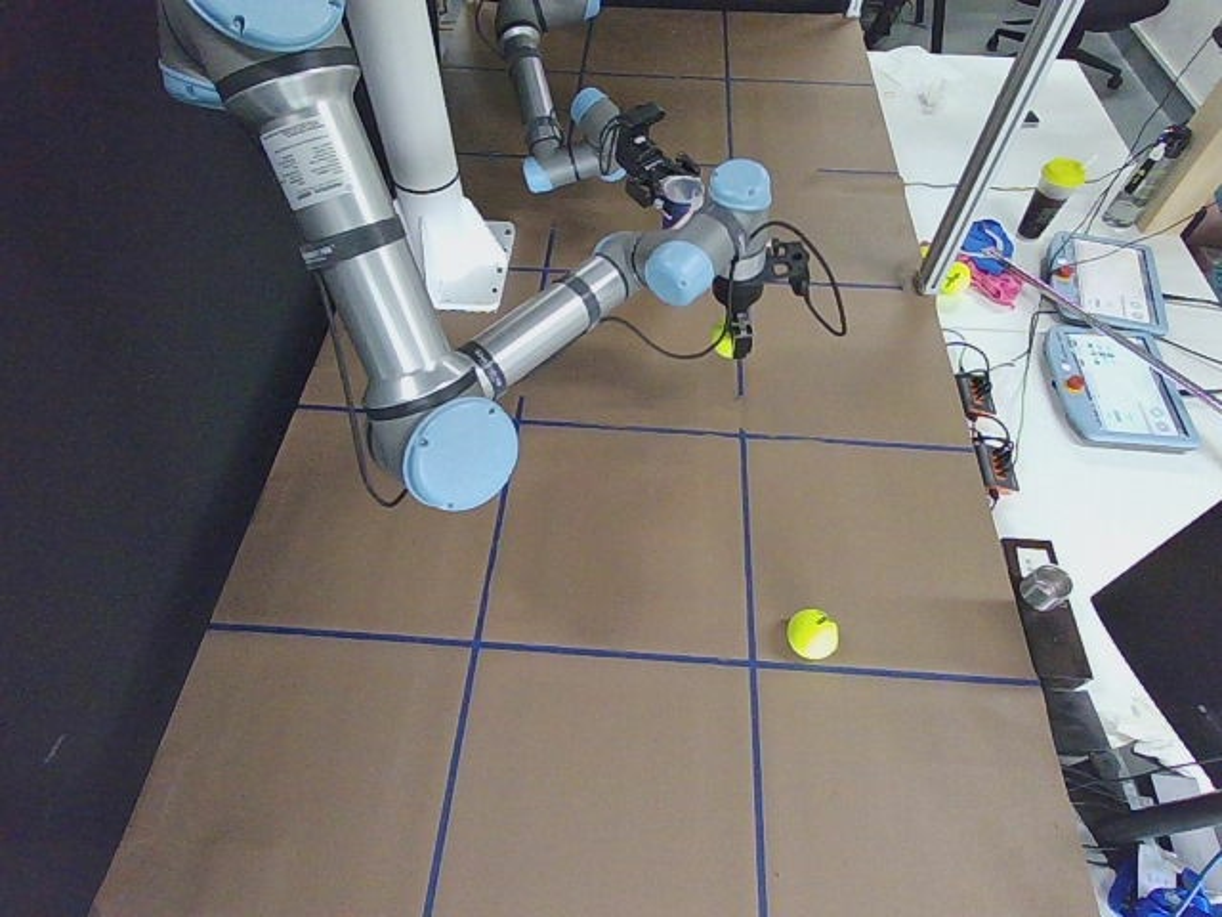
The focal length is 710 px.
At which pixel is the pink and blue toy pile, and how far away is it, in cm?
(988, 245), 167.1 cm
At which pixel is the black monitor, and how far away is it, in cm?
(1163, 616), 88.9 cm
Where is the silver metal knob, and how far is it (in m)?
(1047, 587), 1.087 m
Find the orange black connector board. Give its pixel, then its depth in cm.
(993, 446), 129.7 cm
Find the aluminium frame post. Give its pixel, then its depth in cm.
(938, 260), 136.3 cm
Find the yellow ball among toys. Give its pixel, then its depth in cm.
(959, 277), 154.5 cm
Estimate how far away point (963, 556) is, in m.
1.104
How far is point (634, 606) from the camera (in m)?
1.059
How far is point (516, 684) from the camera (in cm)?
99.3
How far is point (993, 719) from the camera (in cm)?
96.5
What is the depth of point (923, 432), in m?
1.244
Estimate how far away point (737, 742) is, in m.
0.948
